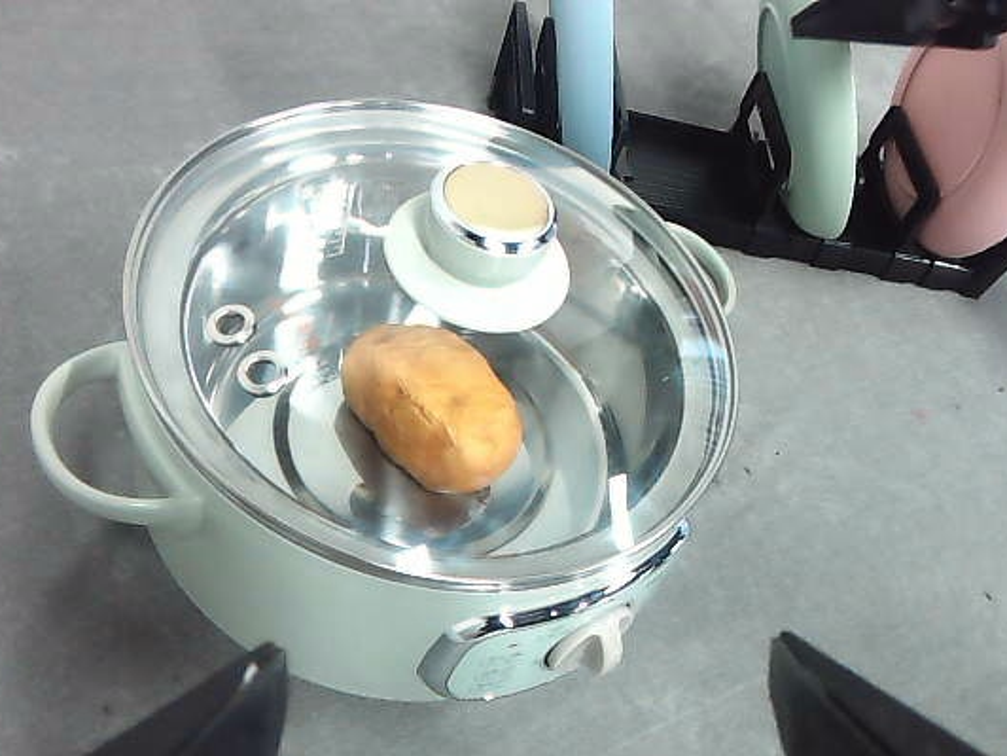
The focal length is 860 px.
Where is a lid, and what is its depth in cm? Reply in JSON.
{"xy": [262, 247], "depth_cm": 37.8}
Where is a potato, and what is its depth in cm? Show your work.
Pixel: (426, 393)
Edge pixels: (375, 328), (492, 479)
Size in the image = √((492 − 375)² + (479 − 328)²) = 191 px
Physical size ≈ 8.7 cm
Distance from the camera = focal length × physical size ÷ size in the image = 860 × 8.7 ÷ 191 = 39.2 cm
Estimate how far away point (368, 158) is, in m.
0.395
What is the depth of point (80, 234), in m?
0.488
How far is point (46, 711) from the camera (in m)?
0.354
